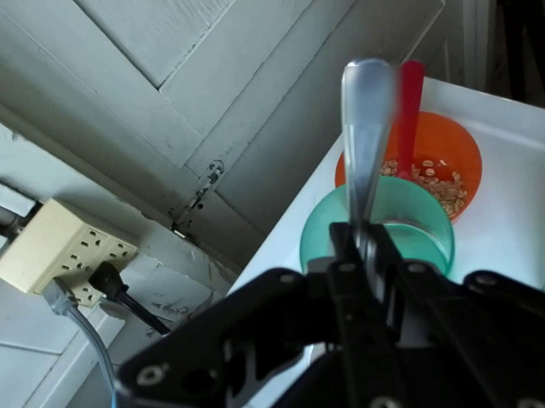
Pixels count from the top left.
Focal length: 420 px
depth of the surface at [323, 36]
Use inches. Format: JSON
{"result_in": 27.0}
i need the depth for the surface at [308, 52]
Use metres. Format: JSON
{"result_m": 0.677}
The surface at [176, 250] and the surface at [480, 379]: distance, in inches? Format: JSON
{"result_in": 20.2}
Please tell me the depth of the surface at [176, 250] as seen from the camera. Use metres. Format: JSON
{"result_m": 0.561}
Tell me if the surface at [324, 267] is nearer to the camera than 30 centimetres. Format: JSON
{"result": true}
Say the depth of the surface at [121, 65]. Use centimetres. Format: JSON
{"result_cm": 45.6}
